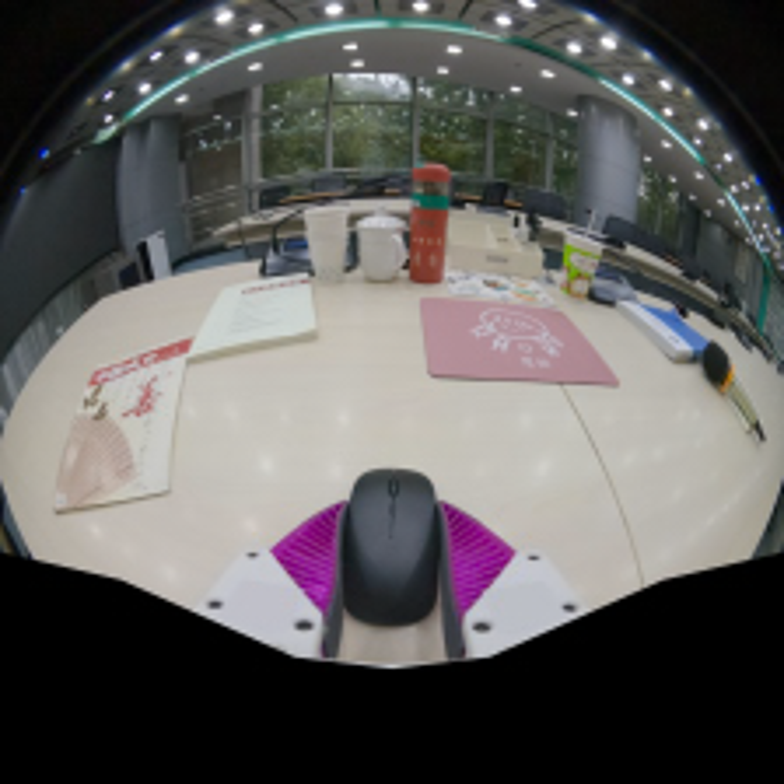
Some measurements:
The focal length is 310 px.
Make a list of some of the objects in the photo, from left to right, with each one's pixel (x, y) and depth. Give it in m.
- white cup: [323, 225]; 0.451 m
- white lidded mug: [383, 250]; 0.485 m
- red bottle: [432, 183]; 0.417 m
- pink mouse pad: [484, 341]; 0.377 m
- beige storage box: [484, 243]; 0.606 m

